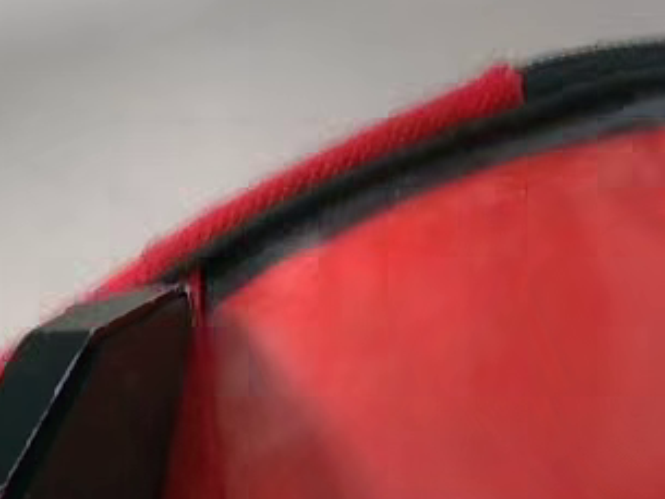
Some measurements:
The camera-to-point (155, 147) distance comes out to 0.14 m.
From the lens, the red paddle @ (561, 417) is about 0.10 m away.
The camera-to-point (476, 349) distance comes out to 0.10 m.
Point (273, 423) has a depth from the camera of 0.10 m.
